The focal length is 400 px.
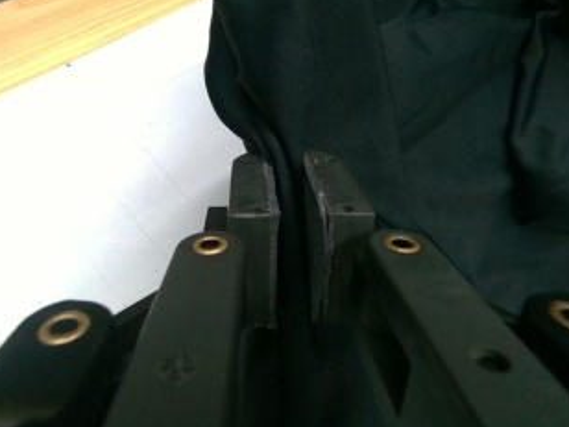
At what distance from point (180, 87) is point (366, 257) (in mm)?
215

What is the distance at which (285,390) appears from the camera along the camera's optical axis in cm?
10.2

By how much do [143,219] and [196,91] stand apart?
0.094m

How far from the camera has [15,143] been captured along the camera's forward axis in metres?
0.220

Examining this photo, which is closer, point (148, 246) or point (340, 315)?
point (340, 315)

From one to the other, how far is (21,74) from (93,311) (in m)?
0.261

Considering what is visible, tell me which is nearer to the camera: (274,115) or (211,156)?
(274,115)

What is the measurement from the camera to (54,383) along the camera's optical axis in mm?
50

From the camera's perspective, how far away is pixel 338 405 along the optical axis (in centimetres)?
10.3

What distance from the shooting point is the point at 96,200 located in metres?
0.214

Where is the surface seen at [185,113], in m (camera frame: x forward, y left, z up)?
(0.248, 0.062, 0.063)

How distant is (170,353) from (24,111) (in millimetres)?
239

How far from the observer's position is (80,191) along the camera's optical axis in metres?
0.215

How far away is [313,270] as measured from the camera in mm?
96

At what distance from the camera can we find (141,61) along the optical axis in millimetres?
259

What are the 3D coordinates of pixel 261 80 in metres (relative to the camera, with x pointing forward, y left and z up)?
(0.107, 0.006, 0.036)

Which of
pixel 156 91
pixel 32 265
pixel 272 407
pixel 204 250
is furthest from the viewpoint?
pixel 156 91

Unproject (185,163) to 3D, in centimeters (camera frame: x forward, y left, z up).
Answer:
(23.3, 5.8, 2.9)

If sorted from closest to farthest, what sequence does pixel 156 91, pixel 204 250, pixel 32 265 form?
pixel 204 250, pixel 32 265, pixel 156 91

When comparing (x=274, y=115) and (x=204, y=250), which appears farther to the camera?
(x=274, y=115)

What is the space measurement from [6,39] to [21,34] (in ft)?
0.034

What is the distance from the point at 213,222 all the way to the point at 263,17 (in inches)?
2.21

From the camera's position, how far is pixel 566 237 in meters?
0.225
